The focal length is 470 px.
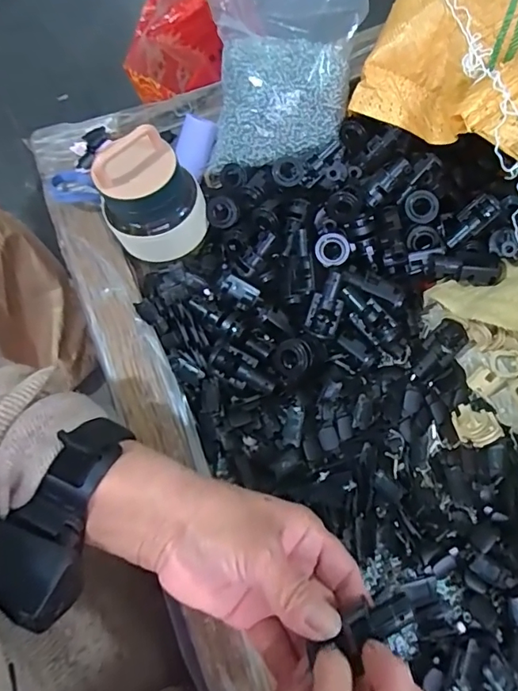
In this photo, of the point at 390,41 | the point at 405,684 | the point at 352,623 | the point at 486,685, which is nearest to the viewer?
the point at 405,684

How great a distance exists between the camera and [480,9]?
32.2cm

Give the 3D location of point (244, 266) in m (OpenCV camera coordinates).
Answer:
(-0.010, -0.069, 0.393)

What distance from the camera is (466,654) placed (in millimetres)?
315

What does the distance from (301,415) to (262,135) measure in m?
0.238

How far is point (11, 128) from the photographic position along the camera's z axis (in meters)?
1.479

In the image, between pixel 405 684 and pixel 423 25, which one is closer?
pixel 405 684

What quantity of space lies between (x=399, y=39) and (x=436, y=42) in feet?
0.109

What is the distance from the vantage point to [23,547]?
0.293 metres

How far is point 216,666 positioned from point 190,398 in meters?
0.158

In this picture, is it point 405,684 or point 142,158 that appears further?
point 142,158

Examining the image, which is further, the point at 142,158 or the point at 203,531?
the point at 142,158

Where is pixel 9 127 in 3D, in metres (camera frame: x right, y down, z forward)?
(-0.753, -0.683, 1.476)

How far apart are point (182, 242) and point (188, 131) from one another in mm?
119

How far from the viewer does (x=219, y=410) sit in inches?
15.29

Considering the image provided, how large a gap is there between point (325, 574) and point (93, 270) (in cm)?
29.8

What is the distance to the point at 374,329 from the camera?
0.369 metres

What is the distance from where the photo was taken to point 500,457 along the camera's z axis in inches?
13.58

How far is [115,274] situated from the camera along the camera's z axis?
429 millimetres

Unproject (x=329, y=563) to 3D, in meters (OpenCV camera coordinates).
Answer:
(0.044, 0.115, 0.293)

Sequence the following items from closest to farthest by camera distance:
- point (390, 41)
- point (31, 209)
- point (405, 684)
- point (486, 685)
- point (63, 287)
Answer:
point (405, 684), point (486, 685), point (390, 41), point (63, 287), point (31, 209)

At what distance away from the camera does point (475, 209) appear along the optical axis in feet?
1.158

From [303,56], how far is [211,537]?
36.2 centimetres
